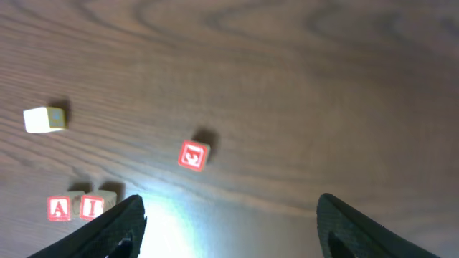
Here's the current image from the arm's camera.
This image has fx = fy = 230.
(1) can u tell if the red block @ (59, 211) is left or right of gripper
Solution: Relative to the end effector, the red block @ (59, 211) falls on the left.
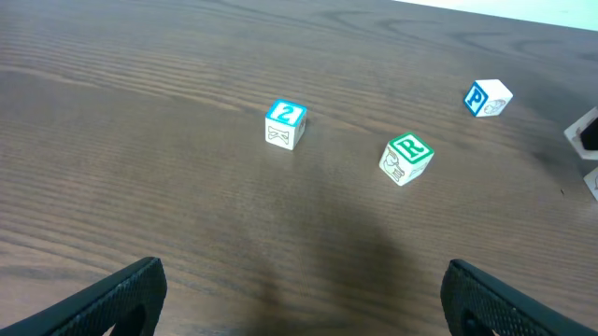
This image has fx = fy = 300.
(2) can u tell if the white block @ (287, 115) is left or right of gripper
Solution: Relative to the end effector, the white block @ (287, 115) falls on the left.
